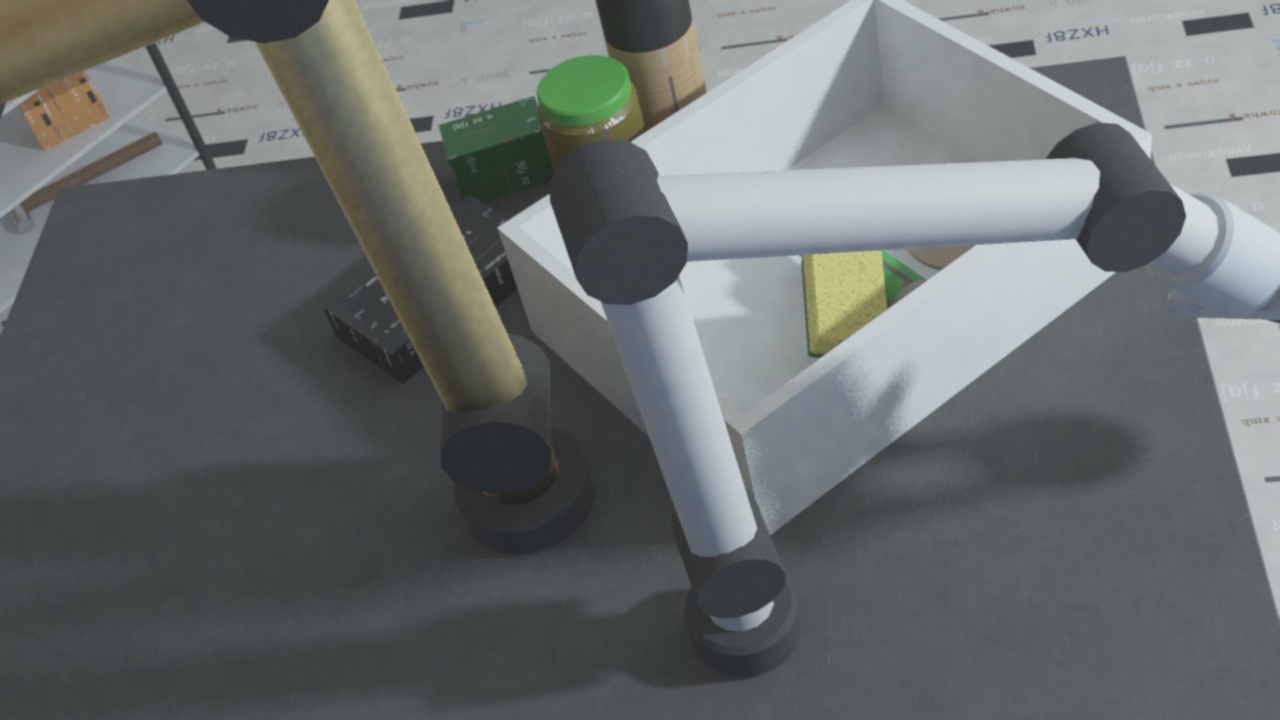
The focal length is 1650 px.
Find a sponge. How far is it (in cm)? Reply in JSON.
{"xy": [840, 297], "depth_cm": 122.2}
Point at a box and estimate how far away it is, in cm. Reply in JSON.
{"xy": [497, 150], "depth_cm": 146.0}
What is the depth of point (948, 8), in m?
2.913
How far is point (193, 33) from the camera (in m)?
3.302
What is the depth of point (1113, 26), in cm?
279.8
